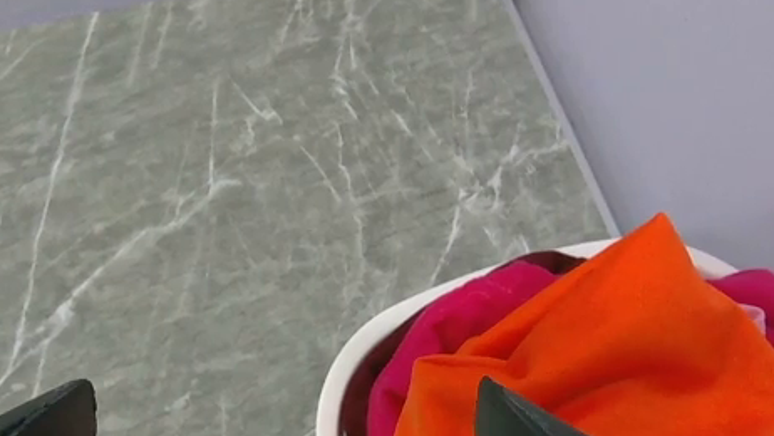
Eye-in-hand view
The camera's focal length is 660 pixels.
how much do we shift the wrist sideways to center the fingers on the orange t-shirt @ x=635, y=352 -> My estimate is 11.6 cm to the right.
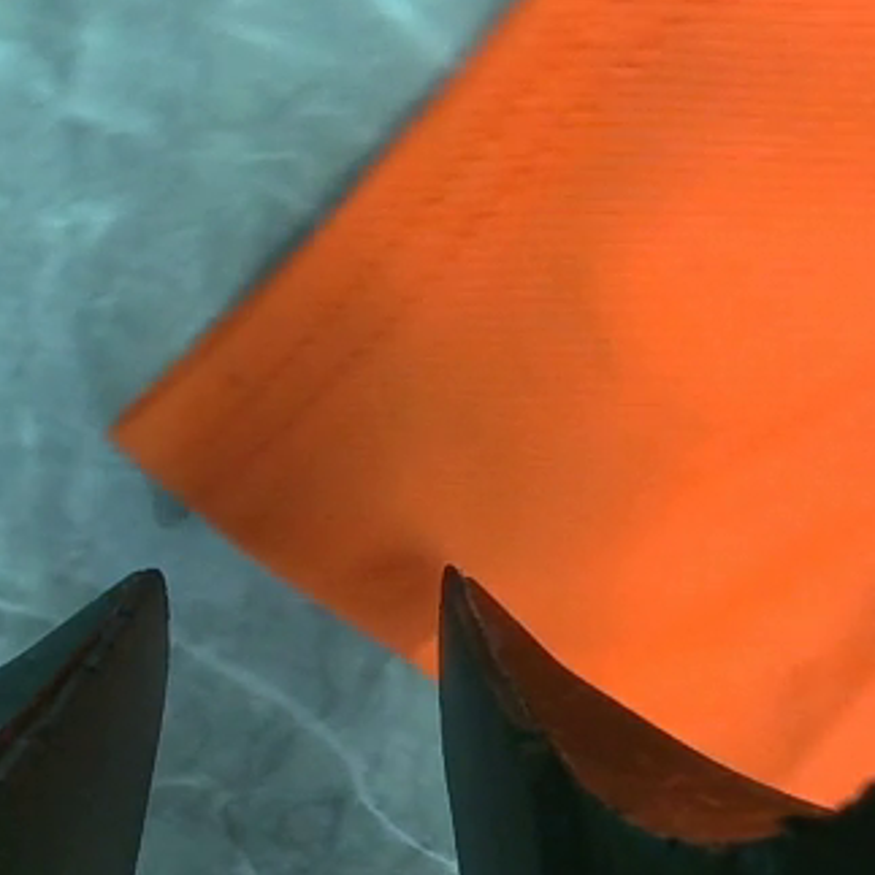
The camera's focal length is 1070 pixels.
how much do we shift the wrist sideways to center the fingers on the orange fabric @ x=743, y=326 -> My estimate is 5.9 cm to the right.
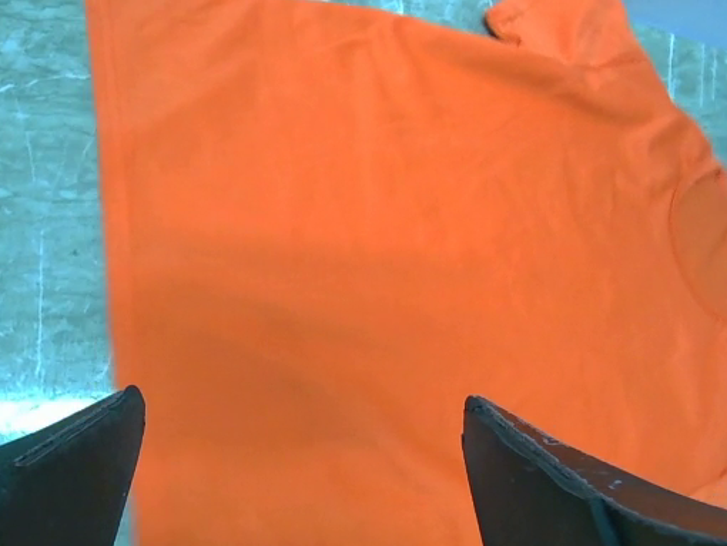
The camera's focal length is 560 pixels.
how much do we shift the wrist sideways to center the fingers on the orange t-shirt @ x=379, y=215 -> My estimate is 4.5 cm to the right.
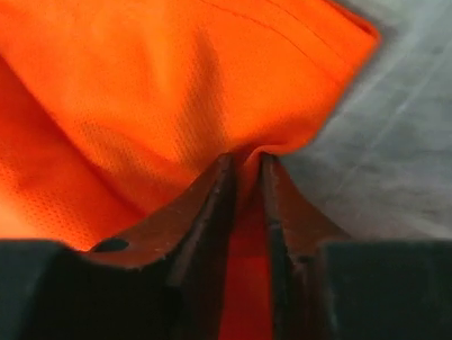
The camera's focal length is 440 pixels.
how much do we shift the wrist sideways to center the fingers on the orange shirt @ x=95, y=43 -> My estimate is 5.1 cm to the left.
